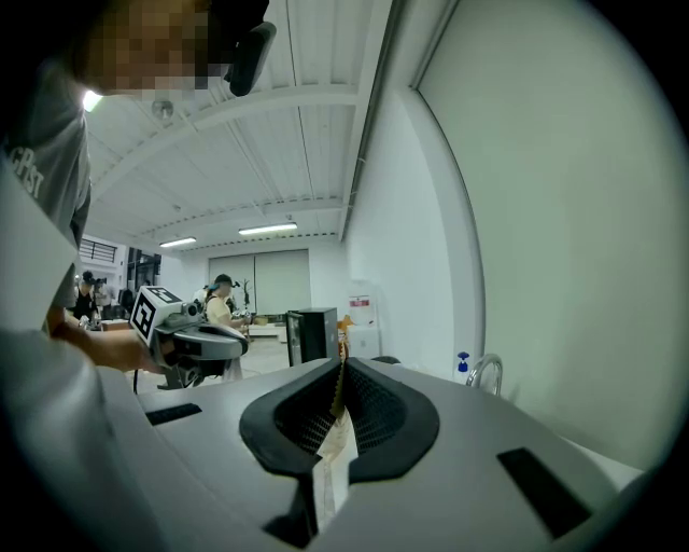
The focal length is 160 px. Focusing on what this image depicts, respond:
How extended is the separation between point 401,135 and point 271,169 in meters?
1.794

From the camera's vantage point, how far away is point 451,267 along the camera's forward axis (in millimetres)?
565

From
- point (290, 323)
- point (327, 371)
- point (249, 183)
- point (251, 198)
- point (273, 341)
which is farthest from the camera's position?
point (273, 341)

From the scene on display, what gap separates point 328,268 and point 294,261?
942 millimetres

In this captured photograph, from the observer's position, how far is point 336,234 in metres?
4.215

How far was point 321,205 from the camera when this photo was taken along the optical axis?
2.710 metres

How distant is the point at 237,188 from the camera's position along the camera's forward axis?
203.9 centimetres

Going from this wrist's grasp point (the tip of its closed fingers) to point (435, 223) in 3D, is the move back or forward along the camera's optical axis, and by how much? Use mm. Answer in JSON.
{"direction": "forward", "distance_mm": 520}

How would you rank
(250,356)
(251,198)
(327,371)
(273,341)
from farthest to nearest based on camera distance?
(273,341) → (250,356) → (251,198) → (327,371)

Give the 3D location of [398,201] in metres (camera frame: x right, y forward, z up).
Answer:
(0.343, 0.958, 0.485)

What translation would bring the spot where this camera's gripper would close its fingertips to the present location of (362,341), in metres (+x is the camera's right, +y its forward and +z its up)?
(0.164, 1.336, -0.544)

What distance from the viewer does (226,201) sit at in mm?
2288

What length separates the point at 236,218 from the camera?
2.556 meters

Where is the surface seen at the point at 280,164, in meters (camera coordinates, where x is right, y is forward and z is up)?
(-0.835, 1.772, 1.448)

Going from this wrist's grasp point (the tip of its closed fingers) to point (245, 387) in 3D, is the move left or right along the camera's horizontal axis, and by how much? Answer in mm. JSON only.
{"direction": "left", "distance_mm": 43}

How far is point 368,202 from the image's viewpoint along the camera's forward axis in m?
1.727

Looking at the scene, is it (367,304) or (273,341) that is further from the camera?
(273,341)

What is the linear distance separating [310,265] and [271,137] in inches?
119.54

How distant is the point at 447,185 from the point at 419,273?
44.1cm

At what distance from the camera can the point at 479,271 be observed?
0.564m

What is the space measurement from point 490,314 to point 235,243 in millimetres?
5229

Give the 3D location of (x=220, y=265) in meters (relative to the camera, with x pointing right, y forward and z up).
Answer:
(-3.575, 3.979, 0.316)

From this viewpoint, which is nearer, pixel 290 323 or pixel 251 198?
pixel 290 323

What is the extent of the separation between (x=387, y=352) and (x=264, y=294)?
12.145 ft

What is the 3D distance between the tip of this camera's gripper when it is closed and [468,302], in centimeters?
67.3

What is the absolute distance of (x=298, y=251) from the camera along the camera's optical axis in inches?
165.04
